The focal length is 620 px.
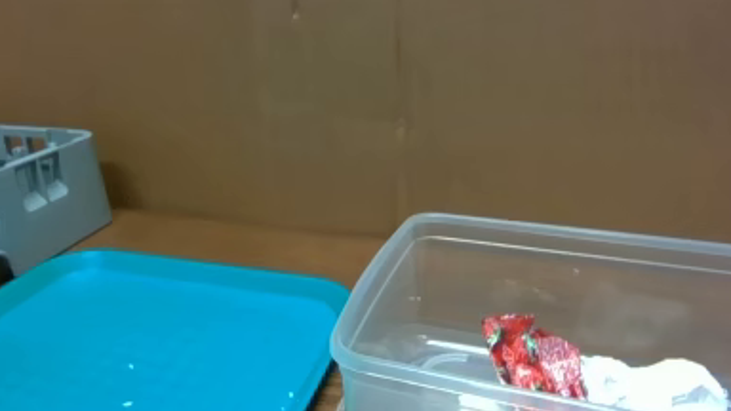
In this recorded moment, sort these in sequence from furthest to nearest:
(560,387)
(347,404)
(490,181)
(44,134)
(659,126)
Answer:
(44,134) → (490,181) → (659,126) → (560,387) → (347,404)

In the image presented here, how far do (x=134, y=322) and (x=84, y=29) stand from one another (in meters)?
0.360

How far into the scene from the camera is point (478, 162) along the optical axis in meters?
0.603

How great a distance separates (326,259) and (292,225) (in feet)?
0.302

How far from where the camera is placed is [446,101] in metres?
0.591

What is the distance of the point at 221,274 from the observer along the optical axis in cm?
54.2

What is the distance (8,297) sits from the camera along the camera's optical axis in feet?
1.645

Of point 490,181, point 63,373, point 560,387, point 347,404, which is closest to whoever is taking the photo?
point 347,404

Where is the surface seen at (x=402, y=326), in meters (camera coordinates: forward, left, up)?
(0.424, -0.025, -0.084)

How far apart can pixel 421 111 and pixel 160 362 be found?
33.1cm

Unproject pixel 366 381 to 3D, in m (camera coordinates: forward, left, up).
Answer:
(0.271, 0.000, -0.079)

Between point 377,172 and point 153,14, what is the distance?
0.283 meters

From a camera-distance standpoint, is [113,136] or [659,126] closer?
[659,126]

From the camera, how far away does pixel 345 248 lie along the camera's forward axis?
632 mm

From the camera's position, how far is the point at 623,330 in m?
0.423

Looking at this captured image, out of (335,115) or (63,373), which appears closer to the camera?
(63,373)

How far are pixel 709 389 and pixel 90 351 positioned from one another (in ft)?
1.337

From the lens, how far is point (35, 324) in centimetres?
47.5

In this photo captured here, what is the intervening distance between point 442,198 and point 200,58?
0.287 meters

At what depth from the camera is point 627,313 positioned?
417mm

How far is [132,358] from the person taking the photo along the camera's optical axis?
0.435 metres

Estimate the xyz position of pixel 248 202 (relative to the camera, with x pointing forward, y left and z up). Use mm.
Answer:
(686, 132, 2)
